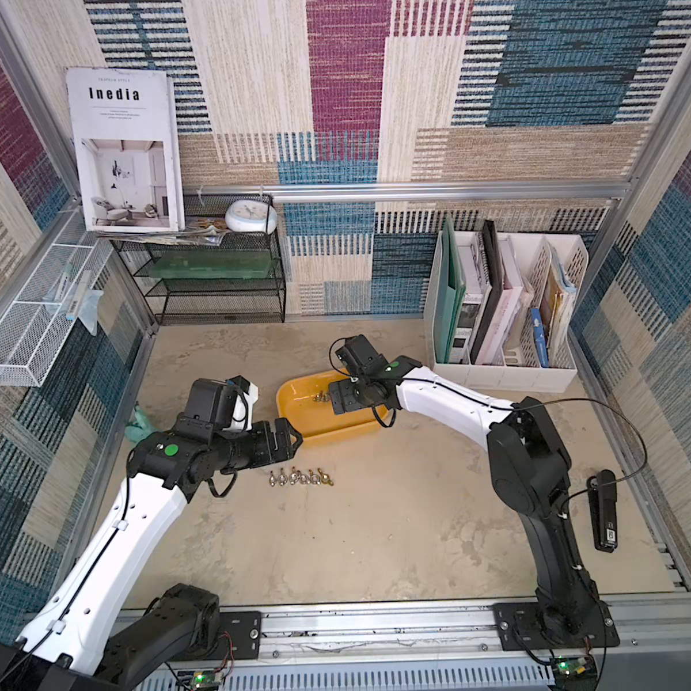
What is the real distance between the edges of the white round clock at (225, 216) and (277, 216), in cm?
10.4
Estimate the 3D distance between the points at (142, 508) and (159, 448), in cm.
7.2
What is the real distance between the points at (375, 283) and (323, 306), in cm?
16.2
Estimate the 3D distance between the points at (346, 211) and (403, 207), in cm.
13.1
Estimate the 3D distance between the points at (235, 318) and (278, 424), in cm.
65.0
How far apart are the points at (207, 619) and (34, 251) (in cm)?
71.0
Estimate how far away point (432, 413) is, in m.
0.649
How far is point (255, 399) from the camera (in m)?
0.724
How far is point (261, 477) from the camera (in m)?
0.940
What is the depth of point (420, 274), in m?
1.172
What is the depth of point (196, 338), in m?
1.196
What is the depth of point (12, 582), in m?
0.749
